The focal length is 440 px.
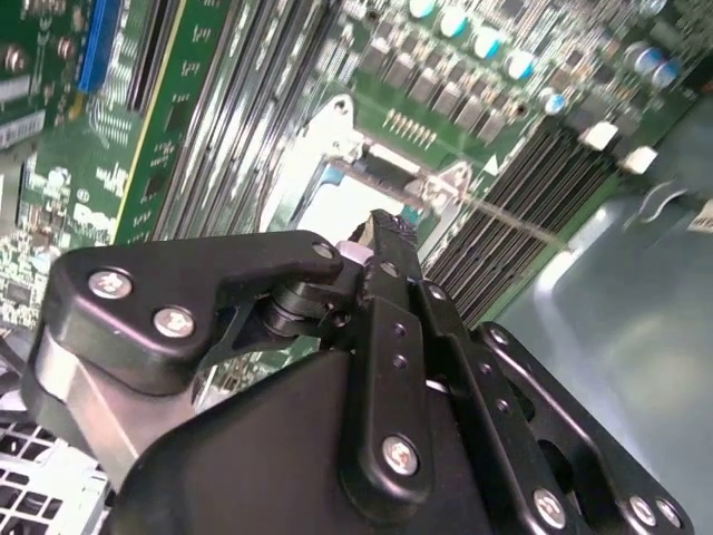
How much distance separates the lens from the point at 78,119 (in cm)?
17.4

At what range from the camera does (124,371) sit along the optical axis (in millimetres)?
65

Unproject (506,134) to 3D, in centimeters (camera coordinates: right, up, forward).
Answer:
(6.0, 5.2, 17.5)

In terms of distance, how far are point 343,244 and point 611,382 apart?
0.363 ft

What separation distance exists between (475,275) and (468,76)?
9.1cm

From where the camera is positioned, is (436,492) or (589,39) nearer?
(436,492)

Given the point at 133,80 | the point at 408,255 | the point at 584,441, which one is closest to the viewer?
the point at 584,441

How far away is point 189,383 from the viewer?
71 millimetres

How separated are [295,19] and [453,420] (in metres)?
0.139

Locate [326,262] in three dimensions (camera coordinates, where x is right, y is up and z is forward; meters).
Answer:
(-0.007, 0.001, 0.109)

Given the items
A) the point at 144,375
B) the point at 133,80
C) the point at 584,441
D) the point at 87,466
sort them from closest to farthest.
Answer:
the point at 144,375 → the point at 584,441 → the point at 133,80 → the point at 87,466

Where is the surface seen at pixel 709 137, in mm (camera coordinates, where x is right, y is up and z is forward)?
(129, 46, 158)

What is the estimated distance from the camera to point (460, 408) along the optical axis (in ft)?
0.287

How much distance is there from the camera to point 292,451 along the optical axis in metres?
0.063

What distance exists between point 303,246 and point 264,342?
0.025 meters

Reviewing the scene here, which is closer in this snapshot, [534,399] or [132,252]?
[132,252]

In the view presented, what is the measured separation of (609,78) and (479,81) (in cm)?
4.8

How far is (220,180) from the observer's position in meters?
0.185

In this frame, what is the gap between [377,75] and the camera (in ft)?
0.533

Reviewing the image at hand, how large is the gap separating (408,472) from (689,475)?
114 millimetres

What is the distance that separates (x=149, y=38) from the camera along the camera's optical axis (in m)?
0.148

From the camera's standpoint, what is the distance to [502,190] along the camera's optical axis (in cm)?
18.4

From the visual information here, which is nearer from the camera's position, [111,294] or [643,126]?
[111,294]
